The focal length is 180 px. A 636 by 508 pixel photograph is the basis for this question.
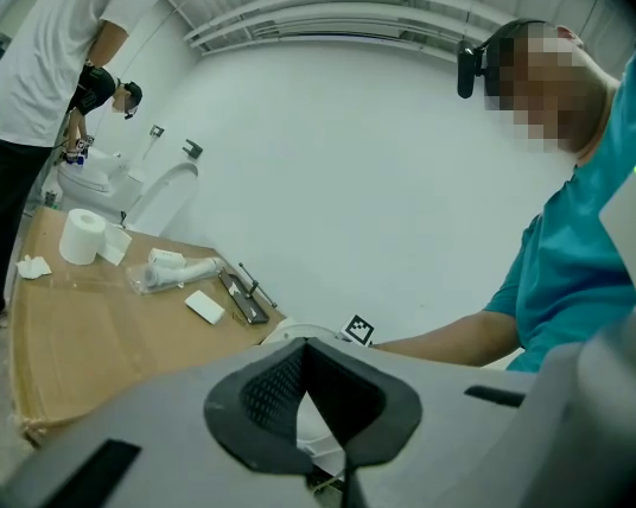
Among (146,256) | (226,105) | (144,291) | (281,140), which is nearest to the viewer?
(144,291)

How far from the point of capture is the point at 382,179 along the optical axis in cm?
76.2

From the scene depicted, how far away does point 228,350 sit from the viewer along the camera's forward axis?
40.3 centimetres

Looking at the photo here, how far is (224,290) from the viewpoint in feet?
2.171

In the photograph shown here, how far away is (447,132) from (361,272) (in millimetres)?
860

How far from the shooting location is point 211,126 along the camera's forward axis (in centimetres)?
114.5

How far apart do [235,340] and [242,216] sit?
66.7 centimetres

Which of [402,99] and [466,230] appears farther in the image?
[402,99]

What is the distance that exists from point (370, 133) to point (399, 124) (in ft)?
0.555

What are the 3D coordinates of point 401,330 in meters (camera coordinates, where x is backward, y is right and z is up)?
(-0.662, 0.338, -0.307)

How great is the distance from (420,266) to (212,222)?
1112mm

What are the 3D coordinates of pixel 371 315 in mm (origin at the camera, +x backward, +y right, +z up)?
(-698, 221, -248)

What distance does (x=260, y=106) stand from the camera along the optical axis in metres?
1.036

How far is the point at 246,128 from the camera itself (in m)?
1.025

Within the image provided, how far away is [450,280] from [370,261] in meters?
0.340

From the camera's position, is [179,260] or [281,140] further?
[281,140]

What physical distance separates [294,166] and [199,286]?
0.729 m

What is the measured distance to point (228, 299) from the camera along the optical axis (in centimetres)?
62.5

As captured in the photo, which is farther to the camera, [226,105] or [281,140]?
[226,105]

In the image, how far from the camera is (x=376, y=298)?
2.306 feet

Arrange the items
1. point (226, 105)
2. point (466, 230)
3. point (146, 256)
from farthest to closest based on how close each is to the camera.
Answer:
point (226, 105) → point (466, 230) → point (146, 256)

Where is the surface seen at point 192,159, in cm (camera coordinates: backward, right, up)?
(-112.9, -98.9, 75.7)

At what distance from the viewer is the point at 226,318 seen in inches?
20.38
